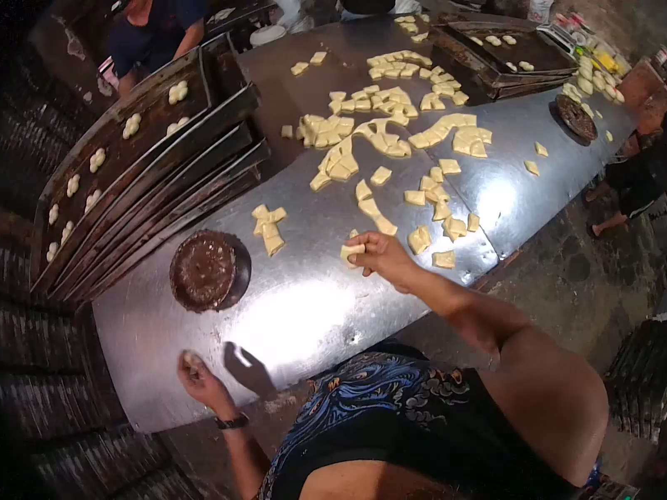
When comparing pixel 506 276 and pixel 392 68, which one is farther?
pixel 506 276

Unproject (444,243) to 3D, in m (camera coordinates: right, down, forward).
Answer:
(0.243, -0.013, 0.530)

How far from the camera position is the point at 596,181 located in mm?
1123

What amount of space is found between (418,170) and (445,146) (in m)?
0.12

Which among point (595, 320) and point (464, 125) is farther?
point (595, 320)

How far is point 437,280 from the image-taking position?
0.35 meters

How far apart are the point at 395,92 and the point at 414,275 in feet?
1.94

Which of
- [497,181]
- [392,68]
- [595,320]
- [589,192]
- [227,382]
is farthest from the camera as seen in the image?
[589,192]

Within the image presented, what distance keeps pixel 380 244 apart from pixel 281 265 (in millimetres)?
242

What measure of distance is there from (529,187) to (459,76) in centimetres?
46.5

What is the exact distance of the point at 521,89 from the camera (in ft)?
1.94

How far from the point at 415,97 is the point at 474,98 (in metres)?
0.21

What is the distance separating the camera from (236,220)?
596 millimetres

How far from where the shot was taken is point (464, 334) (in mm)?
343

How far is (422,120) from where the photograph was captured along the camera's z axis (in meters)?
0.62

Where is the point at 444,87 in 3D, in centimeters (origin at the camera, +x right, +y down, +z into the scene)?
(34.0, -52.4, 64.4)

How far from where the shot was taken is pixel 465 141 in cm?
59.2

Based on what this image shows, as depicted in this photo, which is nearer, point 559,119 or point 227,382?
point 227,382

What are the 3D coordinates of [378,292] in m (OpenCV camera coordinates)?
(0.093, 0.089, 0.528)

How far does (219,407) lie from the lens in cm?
34.5

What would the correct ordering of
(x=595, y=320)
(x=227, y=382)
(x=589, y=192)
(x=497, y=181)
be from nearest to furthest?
1. (x=227, y=382)
2. (x=497, y=181)
3. (x=595, y=320)
4. (x=589, y=192)

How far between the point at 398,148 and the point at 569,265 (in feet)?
5.00

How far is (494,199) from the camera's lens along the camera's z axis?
55.3 centimetres
